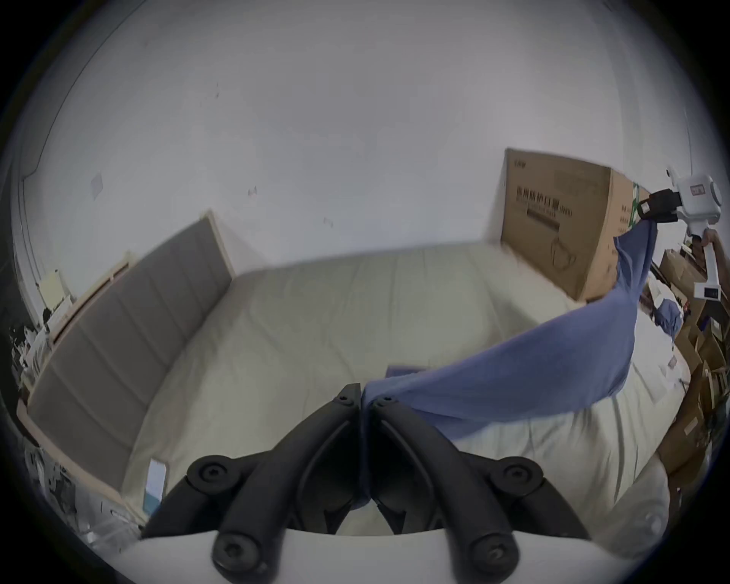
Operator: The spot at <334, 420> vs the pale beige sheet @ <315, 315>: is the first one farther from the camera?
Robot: no
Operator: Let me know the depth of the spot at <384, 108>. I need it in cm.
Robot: 70cm
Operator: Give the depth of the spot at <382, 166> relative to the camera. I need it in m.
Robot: 0.85m
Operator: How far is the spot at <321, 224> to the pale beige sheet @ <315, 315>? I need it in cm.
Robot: 50cm
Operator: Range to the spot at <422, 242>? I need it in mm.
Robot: 1051mm
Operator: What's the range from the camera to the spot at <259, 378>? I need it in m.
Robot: 0.49m
